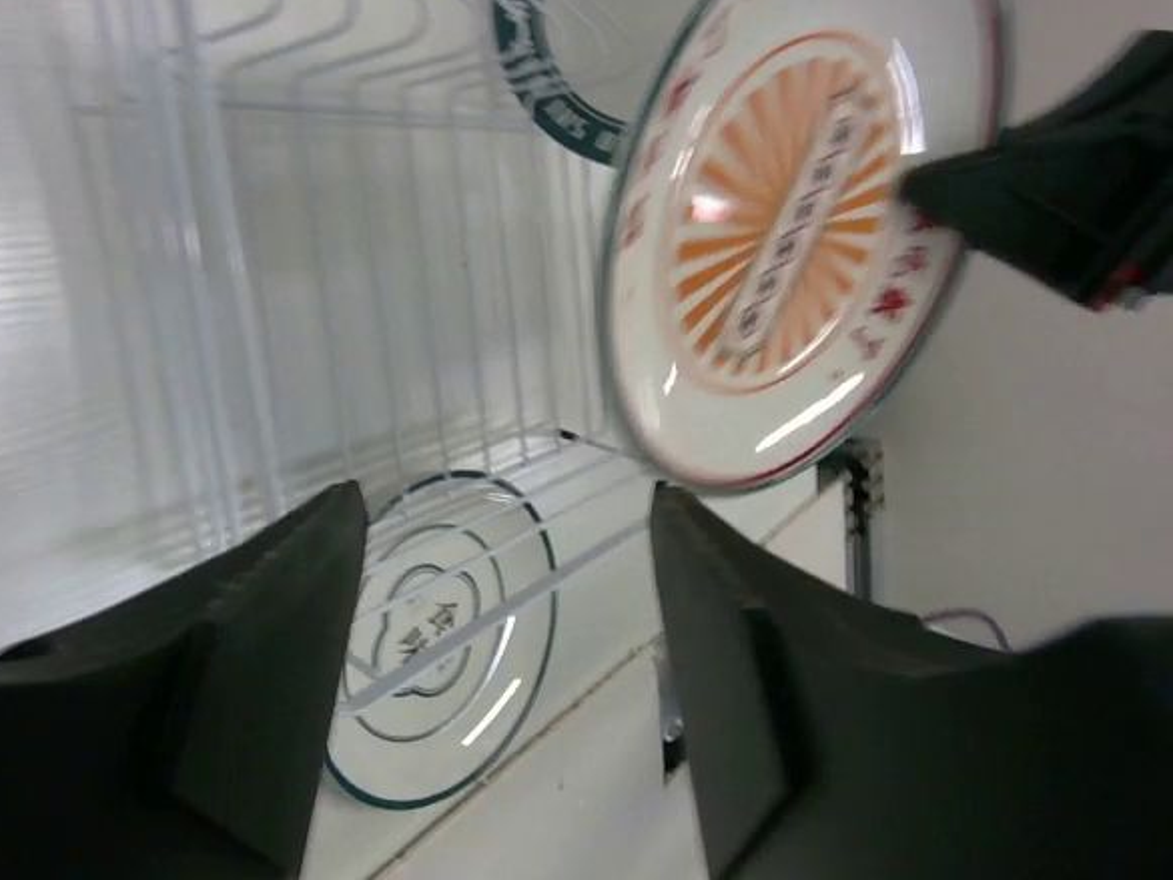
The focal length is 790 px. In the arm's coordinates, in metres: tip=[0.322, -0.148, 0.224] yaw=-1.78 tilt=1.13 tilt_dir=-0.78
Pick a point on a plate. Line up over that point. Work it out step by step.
Plate: at (774, 287)
Spot straight below the gripper: (78, 451)
Gap right in the picture: about 0.148 m
Gap up in the picture: about 0.056 m
Picture right, in the arm's axes = (cos(yaw), sin(yaw)) = (cos(-1.78), sin(-1.78)) = (-0.208, -0.978)
Picture up, in the arm's axes = (-sin(yaw), cos(yaw)) = (0.978, -0.208)
Move = gap right * picture right + gap up * picture up = 0.148 * (-0.208, -0.978) + 0.056 * (0.978, -0.208) = (0.024, -0.156) m
Goal = tip + move = (0.322, -0.148) + (0.024, -0.156) = (0.346, -0.304) m
Distance to move = sqrt(0.024^2 + (-0.156)^2) = 0.158 m
Lined up before moving (within 0.02 m)? 0.158 >= 0.02, so no
